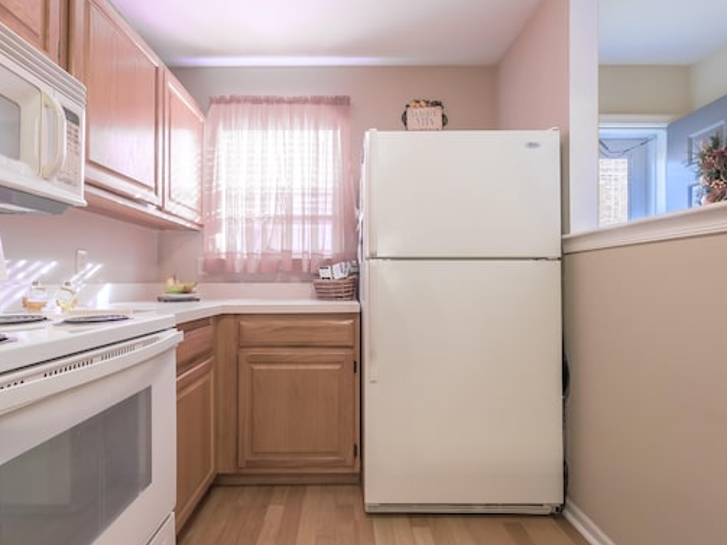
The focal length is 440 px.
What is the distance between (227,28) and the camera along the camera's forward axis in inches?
91.8

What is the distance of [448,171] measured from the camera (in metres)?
1.91

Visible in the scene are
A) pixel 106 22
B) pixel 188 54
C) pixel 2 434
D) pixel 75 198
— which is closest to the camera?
pixel 2 434

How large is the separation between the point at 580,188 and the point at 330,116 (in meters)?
1.52

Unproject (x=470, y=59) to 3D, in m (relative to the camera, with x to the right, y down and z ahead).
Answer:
(0.66, -1.31, 2.79)

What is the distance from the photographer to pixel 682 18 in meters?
2.43

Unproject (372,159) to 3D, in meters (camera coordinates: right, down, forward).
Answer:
(0.03, -0.48, 1.90)

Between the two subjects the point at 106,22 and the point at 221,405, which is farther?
the point at 221,405

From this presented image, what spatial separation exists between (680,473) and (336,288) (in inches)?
67.5

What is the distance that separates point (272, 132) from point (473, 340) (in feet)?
5.75

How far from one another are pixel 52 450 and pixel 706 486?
1567mm

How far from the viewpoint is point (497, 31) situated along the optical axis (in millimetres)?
2450

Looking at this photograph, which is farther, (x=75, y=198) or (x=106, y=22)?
(x=106, y=22)

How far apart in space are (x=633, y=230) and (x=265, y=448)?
1.79 metres

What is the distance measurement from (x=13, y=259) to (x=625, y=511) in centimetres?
228

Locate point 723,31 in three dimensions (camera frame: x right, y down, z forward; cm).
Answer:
(198, -133, 255)

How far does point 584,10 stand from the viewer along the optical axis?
1929 millimetres

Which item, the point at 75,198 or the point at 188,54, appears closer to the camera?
the point at 75,198

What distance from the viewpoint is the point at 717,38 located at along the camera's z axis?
2628 mm

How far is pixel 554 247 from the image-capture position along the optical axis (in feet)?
6.30

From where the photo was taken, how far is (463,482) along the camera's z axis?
188 cm

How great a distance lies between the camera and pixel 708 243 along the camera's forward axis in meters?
1.24

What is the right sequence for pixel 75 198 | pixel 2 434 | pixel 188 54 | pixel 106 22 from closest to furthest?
pixel 2 434 < pixel 75 198 < pixel 106 22 < pixel 188 54
